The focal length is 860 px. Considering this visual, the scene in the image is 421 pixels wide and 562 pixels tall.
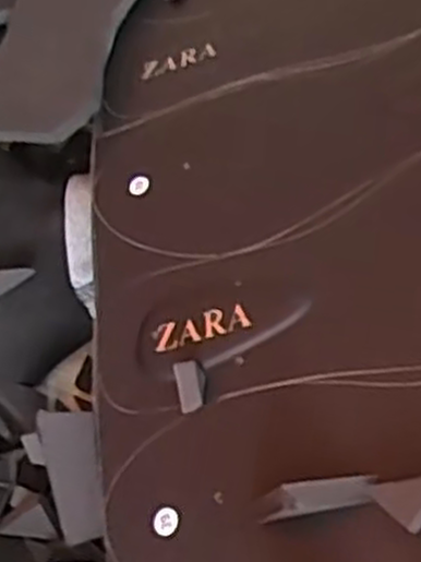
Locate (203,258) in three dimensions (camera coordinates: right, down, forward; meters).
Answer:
(-0.003, -0.010, 0.394)

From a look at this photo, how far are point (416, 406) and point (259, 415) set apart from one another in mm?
64

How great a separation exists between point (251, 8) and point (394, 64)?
4.58 inches

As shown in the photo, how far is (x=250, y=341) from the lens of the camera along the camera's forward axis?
36.3 cm

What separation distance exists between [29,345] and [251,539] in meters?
0.178

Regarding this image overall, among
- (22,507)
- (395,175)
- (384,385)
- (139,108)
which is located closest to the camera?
(384,385)

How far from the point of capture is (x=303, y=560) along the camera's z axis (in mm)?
310

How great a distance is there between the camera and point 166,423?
36.3cm

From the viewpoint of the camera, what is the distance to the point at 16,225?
45.4 cm

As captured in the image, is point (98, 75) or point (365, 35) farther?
point (98, 75)

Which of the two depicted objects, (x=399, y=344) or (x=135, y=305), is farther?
(x=135, y=305)

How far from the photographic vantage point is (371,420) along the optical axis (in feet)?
1.057

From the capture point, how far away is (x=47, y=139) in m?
0.467

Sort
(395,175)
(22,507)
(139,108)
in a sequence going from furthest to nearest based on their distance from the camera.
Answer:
1. (139,108)
2. (22,507)
3. (395,175)

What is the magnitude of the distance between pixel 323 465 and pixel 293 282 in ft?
0.263

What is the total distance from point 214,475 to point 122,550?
0.159ft

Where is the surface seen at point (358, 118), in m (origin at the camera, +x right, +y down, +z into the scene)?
(0.068, -0.074, 0.392)

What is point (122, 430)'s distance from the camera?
372 millimetres

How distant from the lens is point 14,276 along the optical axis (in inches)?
17.22

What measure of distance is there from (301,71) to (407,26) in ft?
0.182

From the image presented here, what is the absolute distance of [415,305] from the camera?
332 millimetres

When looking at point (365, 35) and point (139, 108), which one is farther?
point (139, 108)

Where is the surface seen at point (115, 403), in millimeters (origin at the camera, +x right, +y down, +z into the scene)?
(-42, 53, 380)
